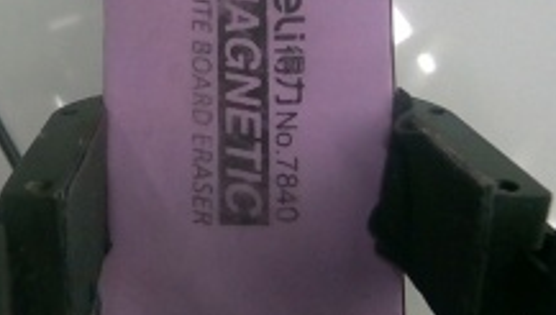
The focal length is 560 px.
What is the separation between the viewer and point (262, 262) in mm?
95

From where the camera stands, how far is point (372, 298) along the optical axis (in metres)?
0.097

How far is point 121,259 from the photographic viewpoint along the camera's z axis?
9.2 centimetres

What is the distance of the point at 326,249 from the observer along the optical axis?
96 millimetres

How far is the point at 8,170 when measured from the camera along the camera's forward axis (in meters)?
0.148

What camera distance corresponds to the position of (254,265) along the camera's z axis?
0.095 meters

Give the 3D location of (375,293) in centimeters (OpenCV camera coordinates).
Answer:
(1.6, 2.2, 9.7)

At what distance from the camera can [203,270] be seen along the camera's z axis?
94mm

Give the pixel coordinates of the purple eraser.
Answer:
[249,108]

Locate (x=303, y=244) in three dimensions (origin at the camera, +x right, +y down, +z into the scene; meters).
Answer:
(0.004, 0.014, 0.095)

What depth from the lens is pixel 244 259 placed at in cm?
9.5
